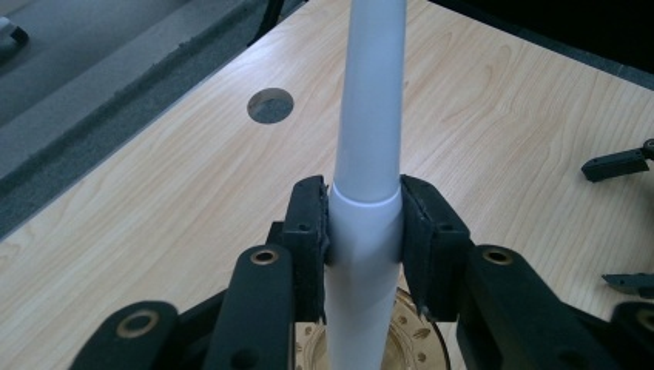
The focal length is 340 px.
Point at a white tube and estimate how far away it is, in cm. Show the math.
Pixel: (361, 272)
Edges: (333, 183), (398, 186)
Size in pixels = sqrt((398 - 333)^2 + (186 - 183)^2) = 65 px
Physical size: about 1.7 cm
Depth = focal length * physical size / size in pixels = 340 * 1.7 / 65 = 8.9 cm
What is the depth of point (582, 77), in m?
0.350
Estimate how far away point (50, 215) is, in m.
0.304
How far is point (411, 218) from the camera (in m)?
0.090
